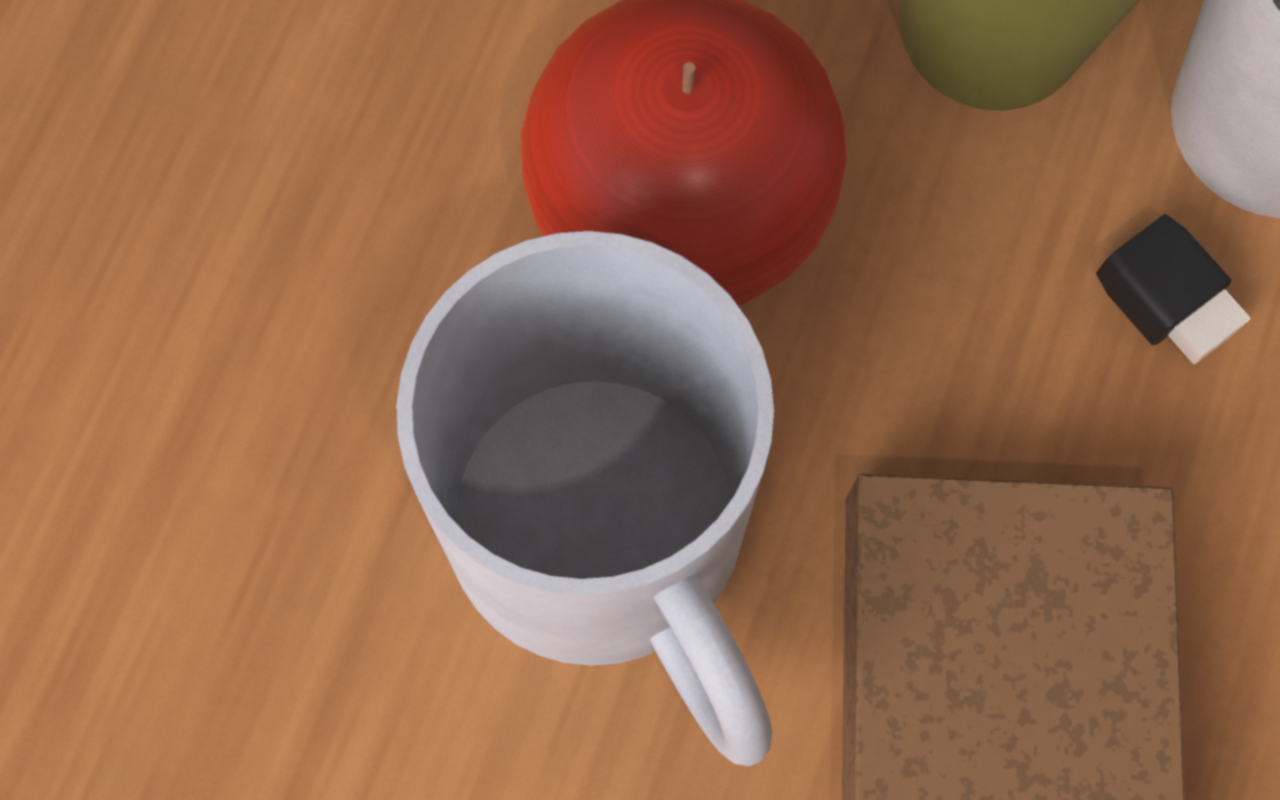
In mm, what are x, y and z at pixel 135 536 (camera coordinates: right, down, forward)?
(-124, 33, 448)

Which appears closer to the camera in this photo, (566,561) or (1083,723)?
(1083,723)

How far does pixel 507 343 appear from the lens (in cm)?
40.7

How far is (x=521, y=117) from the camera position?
479 millimetres

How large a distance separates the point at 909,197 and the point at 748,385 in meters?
0.127

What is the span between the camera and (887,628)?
414 mm

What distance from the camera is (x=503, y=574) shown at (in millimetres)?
345

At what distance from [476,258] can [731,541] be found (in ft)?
0.433

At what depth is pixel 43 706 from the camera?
436mm

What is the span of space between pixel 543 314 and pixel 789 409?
0.085 meters

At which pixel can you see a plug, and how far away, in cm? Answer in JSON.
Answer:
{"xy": [1172, 289], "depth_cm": 44.9}

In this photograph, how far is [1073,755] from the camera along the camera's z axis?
1.335ft

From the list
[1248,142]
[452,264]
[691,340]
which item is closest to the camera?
[691,340]

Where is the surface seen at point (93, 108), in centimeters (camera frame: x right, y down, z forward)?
(-14.3, -7.6, 47.9)

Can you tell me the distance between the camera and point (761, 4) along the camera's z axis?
1.603ft

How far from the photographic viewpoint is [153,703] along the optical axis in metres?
0.437

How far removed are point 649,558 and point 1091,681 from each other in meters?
0.107
